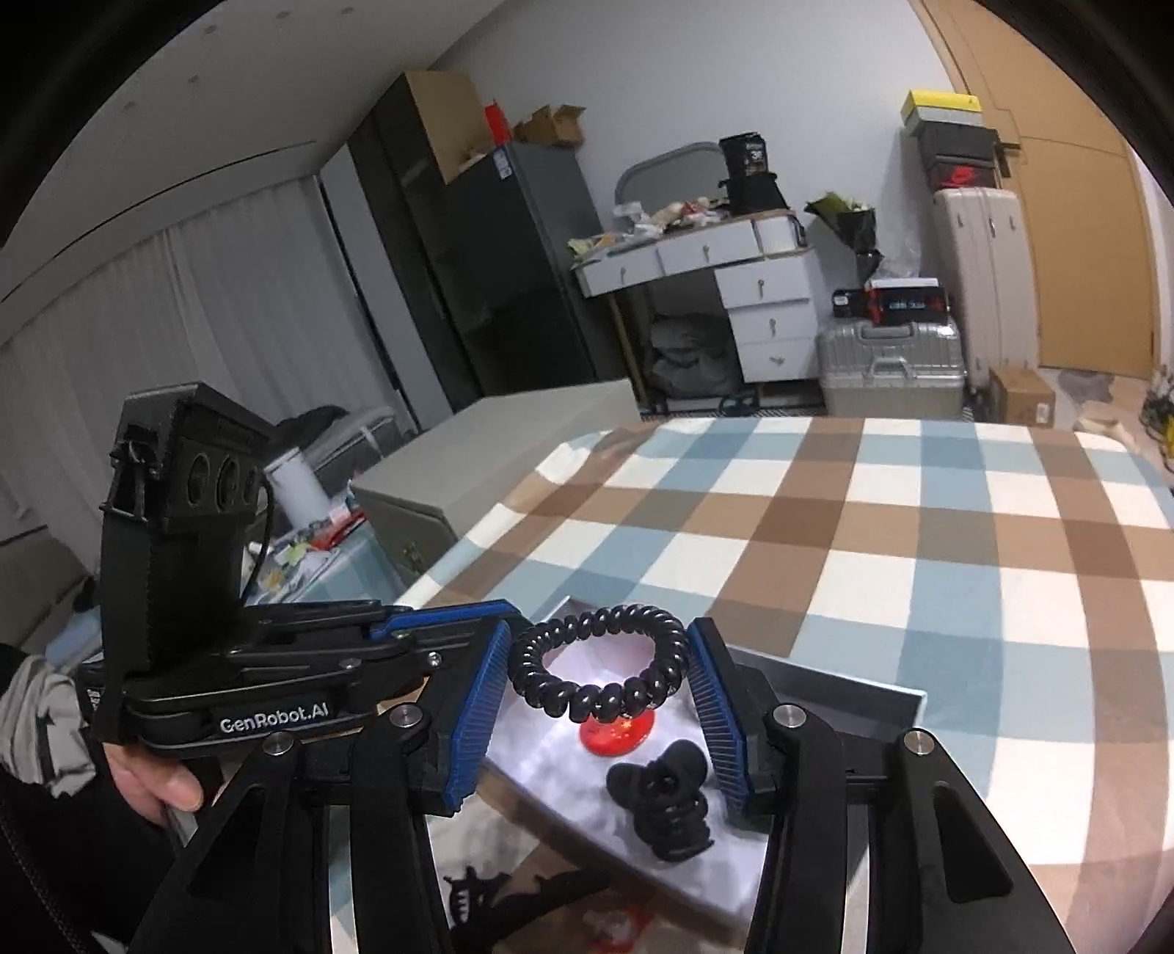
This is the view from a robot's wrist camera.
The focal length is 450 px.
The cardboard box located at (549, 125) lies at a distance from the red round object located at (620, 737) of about 242.4 centimetres.
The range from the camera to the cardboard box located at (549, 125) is 158.8 centimetres.
